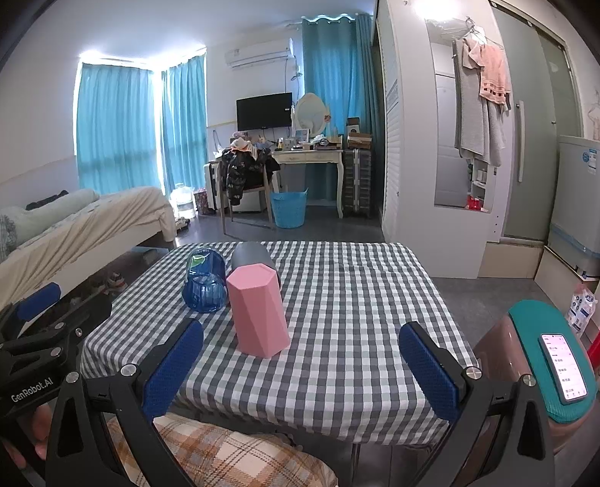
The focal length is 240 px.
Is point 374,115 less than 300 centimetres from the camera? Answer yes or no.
Yes.
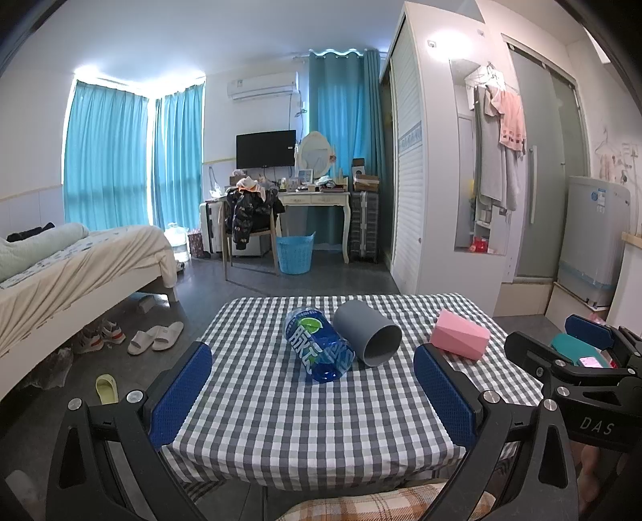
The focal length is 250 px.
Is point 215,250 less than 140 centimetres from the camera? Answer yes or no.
No.
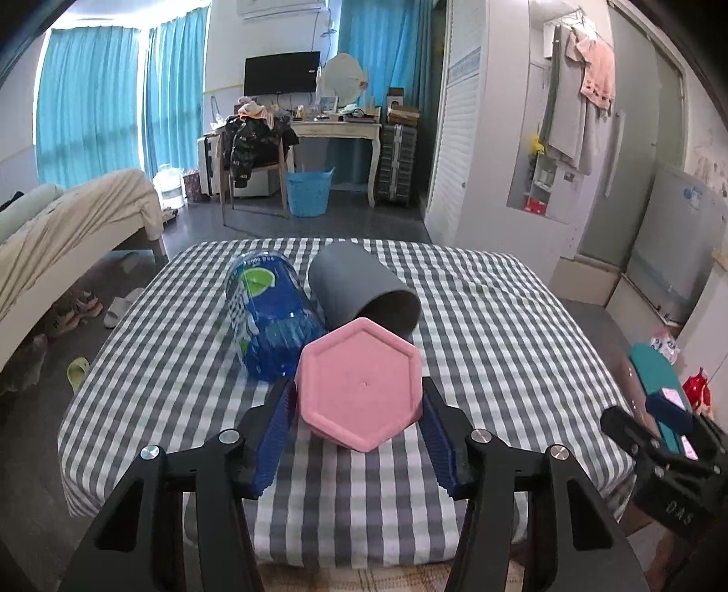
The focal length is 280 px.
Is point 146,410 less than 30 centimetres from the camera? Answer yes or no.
Yes.
